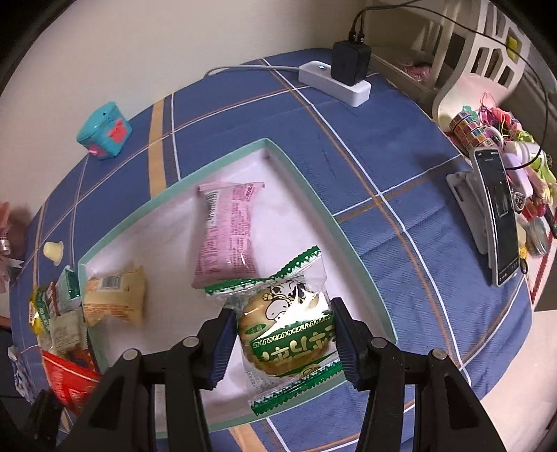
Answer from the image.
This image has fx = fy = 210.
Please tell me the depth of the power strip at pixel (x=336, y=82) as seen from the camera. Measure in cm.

roughly 24.0 cm

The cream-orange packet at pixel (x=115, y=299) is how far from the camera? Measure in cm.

roughly 15.7 cm

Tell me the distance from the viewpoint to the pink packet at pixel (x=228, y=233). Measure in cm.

roughly 16.7 cm

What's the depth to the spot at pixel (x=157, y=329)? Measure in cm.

roughly 18.3 cm

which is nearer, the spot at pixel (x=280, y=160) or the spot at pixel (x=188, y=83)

the spot at pixel (x=280, y=160)

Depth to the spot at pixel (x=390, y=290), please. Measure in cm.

roughly 17.9 cm

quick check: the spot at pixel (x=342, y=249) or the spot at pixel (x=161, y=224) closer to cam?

the spot at pixel (x=342, y=249)

